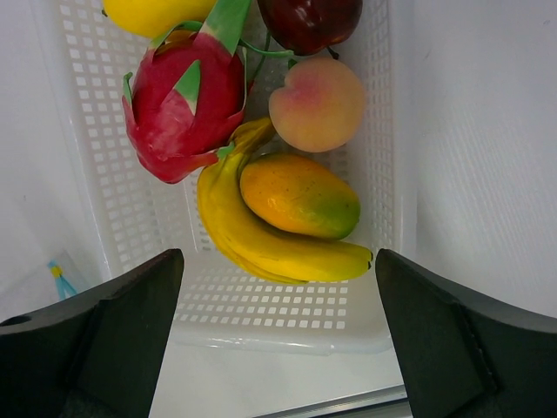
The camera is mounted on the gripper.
Estimate the offset from the camera to the lemon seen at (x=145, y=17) in meters, expressed along x right, y down, z forward. [-0.109, -0.156, 0.270]
